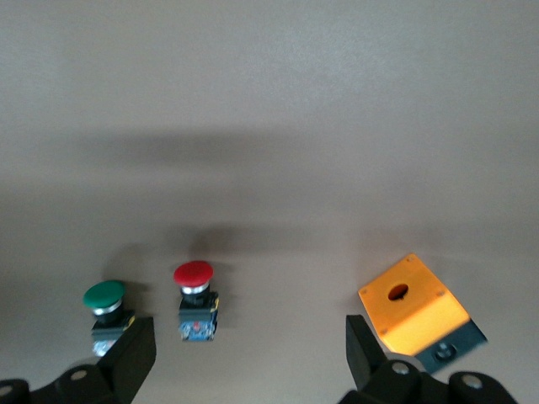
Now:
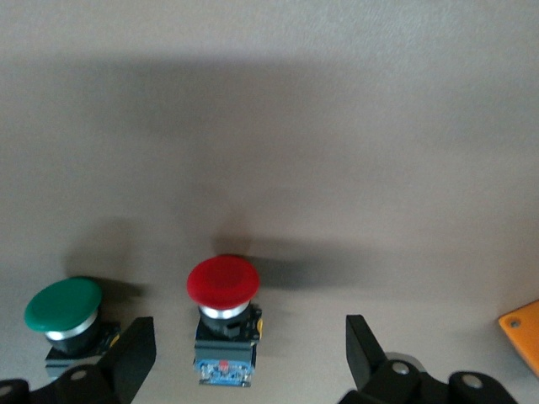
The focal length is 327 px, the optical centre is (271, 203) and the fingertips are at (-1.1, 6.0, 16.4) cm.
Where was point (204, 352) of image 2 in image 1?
[184, 317]
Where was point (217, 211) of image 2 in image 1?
[190, 236]
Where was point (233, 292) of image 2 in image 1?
[199, 277]
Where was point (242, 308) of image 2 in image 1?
[205, 286]
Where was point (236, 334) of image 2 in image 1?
[201, 303]
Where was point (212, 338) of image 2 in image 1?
[188, 307]
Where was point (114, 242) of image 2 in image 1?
[131, 258]
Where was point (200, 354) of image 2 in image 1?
[182, 319]
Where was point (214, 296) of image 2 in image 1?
[188, 280]
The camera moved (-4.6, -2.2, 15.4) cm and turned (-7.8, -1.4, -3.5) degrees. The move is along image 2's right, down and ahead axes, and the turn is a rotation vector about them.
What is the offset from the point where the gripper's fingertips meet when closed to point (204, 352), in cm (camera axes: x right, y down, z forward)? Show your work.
In image 1: (184, 317)
Lens distortion: small
Corrected for the turn = (184, 317) rotated by (7.8, 1.4, 3.5) degrees = (190, 264)
Shift in y = 264 − 352 = -88 px
Pixels from centre = 264 − 203 = 61 px
Depth = (focal length × move down − pixels from centre × move ahead) / shift = (327 × (-2.2) − 61 × 15.4) / (-88) = (-719.4 − 939.4) / (-88) = -1658.8 / (-88) = 18.8 cm
Right of the camera = (x − centre x) × depth / focal length = (204 − 271) × 18.8 / 327 = -3.9 cm
Down from the camera = (y − centre y) × depth / focal length = (352 − 203) × 18.8 / 327 = 8.6 cm
From the fingertips = (right, down, depth) − fingertips = (-3.9, 8.6, 18.8) − (-1.1, 6.0, 16.4) = (-2.8, 2.6, 2.4) cm
Between the fingers? no
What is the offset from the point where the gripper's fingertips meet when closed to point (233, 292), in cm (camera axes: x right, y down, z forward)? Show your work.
In image 1: (199, 277)
Lens distortion: small
Corrected for the turn = (199, 277) rotated by (7.8, 1.4, 3.5) degrees = (206, 227)
Shift in y = 227 − 292 = -65 px
Pixels from centre = 227 − 203 = 24 px
Depth = (focal length × move down − pixels from centre × move ahead) / shift = (327 × (-2.2) − 24 × 15.4) / (-65) = (-719.4 − 369.6) / (-65) = -1089 / (-65) = 16.8 cm
Right of the camera = (x − centre x) × depth / focal length = (233 − 271) × 16.8 / 327 = -2.0 cm
Down from the camera = (y − centre y) × depth / focal length = (292 − 203) × 16.8 / 327 = 4.6 cm
From the fingertips = (right, down, depth) − fingertips = (-2.0, 4.6, 16.8) − (-1.1, 6.0, 16.4) = (-0.9, -1.4, 0.4) cm
Between the fingers? maybe
